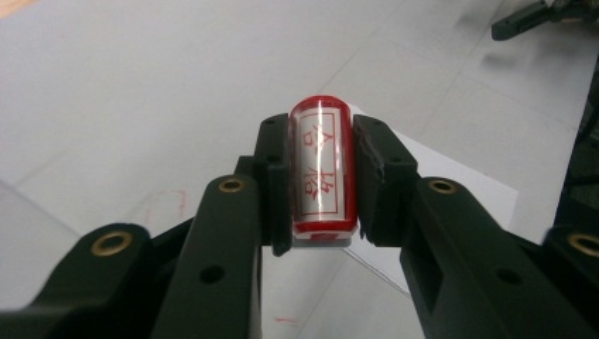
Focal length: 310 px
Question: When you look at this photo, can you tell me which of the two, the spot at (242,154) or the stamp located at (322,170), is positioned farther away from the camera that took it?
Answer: The spot at (242,154).

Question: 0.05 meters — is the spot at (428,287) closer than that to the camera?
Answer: No.

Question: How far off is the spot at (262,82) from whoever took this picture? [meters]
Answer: 0.272 meters.

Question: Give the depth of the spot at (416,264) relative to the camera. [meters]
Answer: 0.078 meters.

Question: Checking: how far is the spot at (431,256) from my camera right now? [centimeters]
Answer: 7.4 centimeters.

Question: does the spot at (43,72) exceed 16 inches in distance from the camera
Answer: No.

